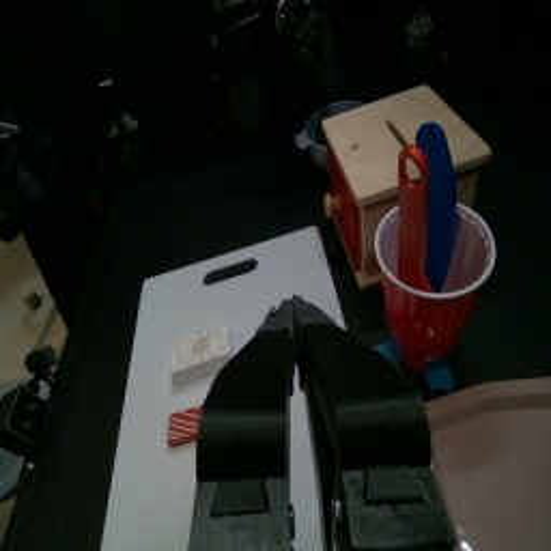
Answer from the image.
(1) Trimming the picture from its right side, which would disappear sooner: the small white rice block at pixel (201, 354) or the red cup?
A) the red cup
B) the small white rice block
Solution: A
(2) Which way would a fan aimed from the small white rice block at pixel (201, 354) at the red cup push the air, left or right as seen by the camera?
A) right
B) left
Solution: A
